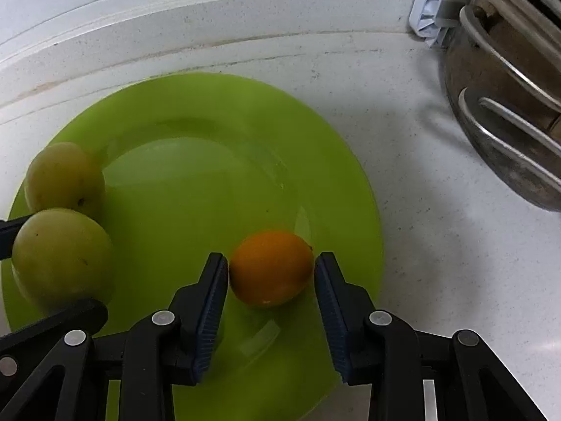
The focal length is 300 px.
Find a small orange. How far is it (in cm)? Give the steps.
Position in the image: (271, 266)
Opposite edges: (269, 230), (274, 307)
Size in pixels = sqrt((274 - 269)^2 + (307 - 230)^2) = 77 px
Physical size: about 3.3 cm
Distance from the camera = focal length * physical size / size in pixels = 300 * 3.3 / 77 = 12.9 cm
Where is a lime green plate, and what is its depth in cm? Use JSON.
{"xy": [187, 115], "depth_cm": 18.9}
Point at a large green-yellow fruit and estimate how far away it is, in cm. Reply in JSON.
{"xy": [62, 259], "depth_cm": 9.0}
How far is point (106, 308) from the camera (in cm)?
9.8
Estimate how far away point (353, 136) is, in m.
0.194
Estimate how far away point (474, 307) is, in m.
0.135
